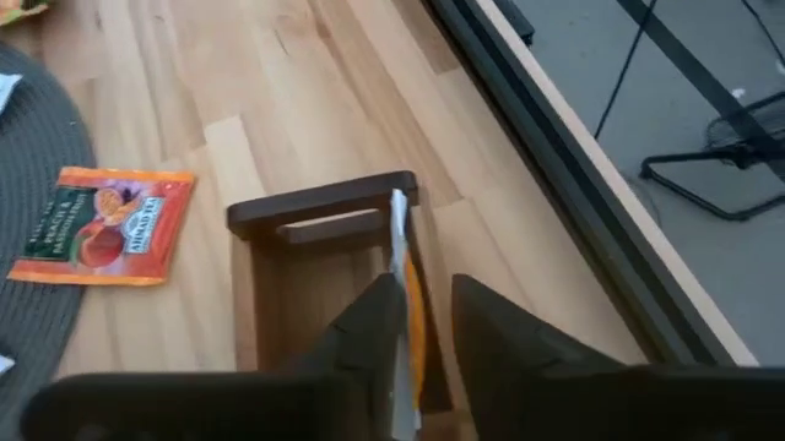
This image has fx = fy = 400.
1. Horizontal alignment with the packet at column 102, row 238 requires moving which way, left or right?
Left.
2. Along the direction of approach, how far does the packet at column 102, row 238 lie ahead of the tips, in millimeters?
Around 93 mm.
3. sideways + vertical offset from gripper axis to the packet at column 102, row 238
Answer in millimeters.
159 mm to the left, 24 mm down.
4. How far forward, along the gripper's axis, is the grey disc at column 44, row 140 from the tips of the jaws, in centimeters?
Around 14.0 cm.
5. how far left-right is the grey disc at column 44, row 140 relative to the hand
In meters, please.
0.215 m to the left.
